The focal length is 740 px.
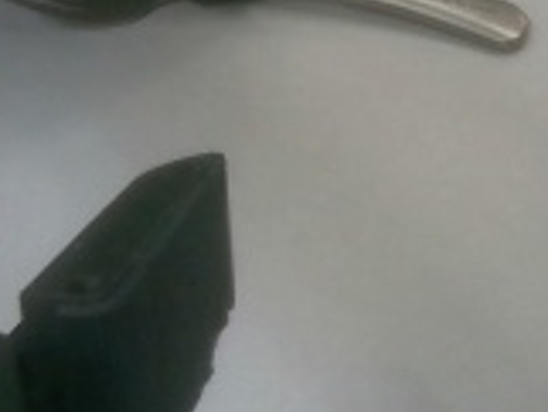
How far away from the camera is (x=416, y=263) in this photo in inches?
7.60

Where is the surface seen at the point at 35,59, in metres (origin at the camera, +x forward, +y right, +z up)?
(0.272, -0.081, 0.051)

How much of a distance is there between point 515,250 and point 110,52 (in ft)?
0.510

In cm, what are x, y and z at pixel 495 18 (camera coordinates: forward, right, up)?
(23.1, 7.2, 6.1)

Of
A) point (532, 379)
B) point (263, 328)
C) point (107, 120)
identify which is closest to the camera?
point (532, 379)

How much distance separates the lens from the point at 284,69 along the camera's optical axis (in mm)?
243

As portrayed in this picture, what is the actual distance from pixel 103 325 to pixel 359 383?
120 mm

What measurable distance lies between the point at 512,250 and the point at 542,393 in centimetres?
3.8

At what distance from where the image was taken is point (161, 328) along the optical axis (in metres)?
0.080

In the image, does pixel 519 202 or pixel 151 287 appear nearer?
pixel 151 287

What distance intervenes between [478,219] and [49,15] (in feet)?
0.585

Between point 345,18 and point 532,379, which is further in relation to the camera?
point 345,18

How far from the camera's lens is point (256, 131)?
23.1 cm

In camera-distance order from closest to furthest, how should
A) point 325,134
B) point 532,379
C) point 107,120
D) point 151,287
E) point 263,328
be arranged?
1. point 151,287
2. point 532,379
3. point 263,328
4. point 325,134
5. point 107,120

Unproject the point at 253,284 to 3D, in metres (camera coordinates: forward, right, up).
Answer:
(0.201, -0.005, -0.020)

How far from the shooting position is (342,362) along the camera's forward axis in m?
0.183

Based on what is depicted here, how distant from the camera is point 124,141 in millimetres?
241

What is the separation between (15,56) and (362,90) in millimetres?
126

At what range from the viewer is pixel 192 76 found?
0.822ft

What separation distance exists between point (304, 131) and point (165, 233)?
14.9 cm

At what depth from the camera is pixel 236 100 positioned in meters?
0.240

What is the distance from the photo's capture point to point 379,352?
18.2 cm
